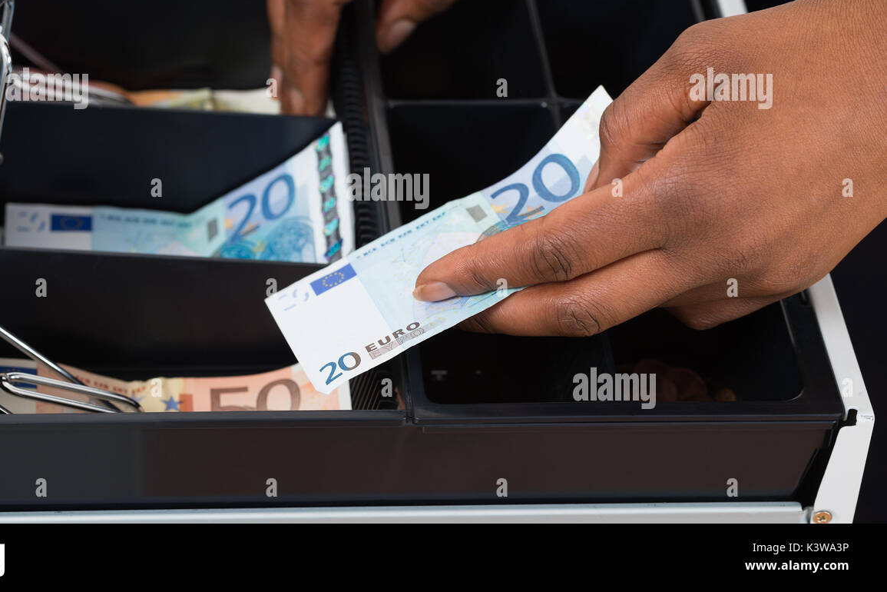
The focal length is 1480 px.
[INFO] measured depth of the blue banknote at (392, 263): 51 cm.
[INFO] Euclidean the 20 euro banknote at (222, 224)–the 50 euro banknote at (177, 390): 8 cm.
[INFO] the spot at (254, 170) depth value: 58 cm.
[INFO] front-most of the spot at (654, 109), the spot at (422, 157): The spot at (654, 109).
